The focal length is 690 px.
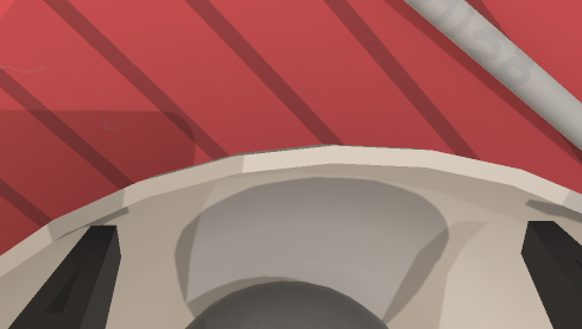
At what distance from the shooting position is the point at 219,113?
14.4 cm

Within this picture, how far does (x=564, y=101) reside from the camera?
0.467ft

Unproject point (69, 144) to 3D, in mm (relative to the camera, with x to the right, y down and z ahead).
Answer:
(-47, -4, 145)

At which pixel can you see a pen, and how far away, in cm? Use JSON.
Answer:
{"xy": [456, 19], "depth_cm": 13.1}

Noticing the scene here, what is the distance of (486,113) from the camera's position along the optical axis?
5.91 inches

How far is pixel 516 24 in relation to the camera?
5.53 inches

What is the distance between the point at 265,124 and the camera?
0.481 ft

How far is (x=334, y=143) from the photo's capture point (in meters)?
0.150

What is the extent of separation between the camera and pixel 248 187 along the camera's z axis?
133 millimetres

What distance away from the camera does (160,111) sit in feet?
0.469
